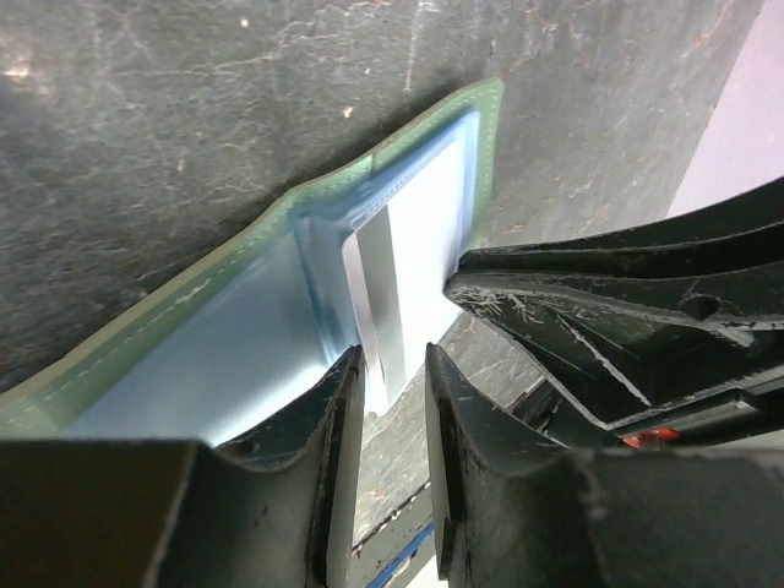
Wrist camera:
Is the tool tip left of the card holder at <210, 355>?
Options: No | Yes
No
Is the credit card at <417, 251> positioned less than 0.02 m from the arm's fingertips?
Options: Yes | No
No
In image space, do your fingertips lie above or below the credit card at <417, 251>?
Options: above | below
below
